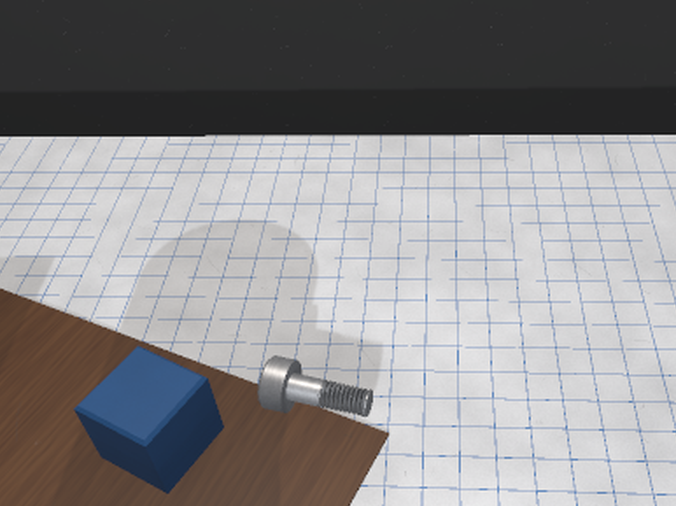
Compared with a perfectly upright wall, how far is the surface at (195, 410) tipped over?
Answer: ~0°.
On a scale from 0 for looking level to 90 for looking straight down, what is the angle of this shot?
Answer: ~41°.
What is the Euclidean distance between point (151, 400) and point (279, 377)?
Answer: ~2.0 inches.
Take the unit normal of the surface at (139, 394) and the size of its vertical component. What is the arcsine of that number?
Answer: ~90°.
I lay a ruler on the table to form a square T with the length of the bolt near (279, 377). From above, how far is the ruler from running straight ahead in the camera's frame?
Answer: ~19°.
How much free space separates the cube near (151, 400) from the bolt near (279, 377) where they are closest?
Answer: ~0.7 inches.
